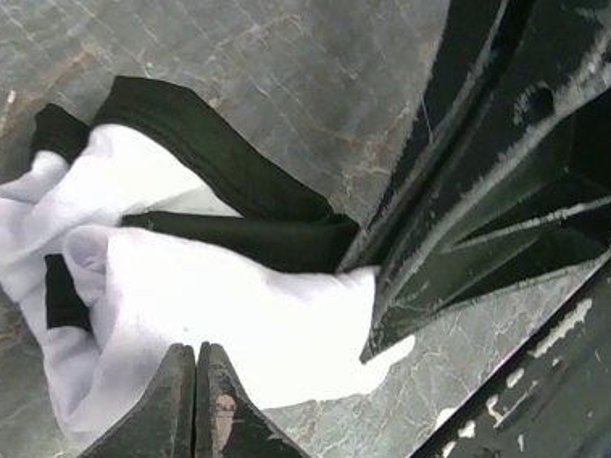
- How far apart, point to point, are the spot at (494, 87) and the spot at (137, 374)? Report lengths in centimetres.
- 11.2 cm
- Which is closest to the camera between the spot at (584, 376) and the spot at (289, 195)?
- the spot at (289, 195)
- Verify: the spot at (550, 399) has smaller depth from the camera than the spot at (52, 26). Return a boolean.
- false
- Tell me the distance between the camera and the spot at (137, 374). Report lengths in centimetres.
- 14.4 cm
- I'd like the distance from the camera to the spot at (494, 87). Report lengths in centimetres.
- 18.3 cm
- Given 10 cm, is the spot at (476, 295) nearer the camera than that? Return a boolean.
- false
- I'd like to know the distance between the spot at (52, 26) and the spot at (476, 295). Report lengths in centimetres.
- 14.9 cm
